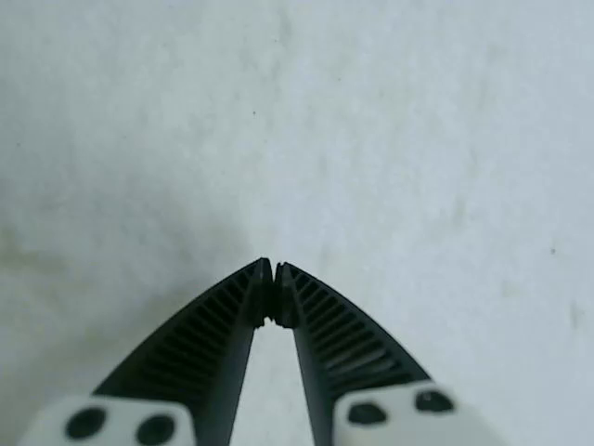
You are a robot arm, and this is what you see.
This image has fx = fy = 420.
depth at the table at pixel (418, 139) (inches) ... 7.4
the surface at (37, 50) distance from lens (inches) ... 5.2
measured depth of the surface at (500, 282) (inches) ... 8.4
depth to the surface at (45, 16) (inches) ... 5.2
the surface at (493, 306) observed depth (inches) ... 8.3
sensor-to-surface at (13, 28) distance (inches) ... 5.1
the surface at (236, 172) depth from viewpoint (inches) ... 6.2
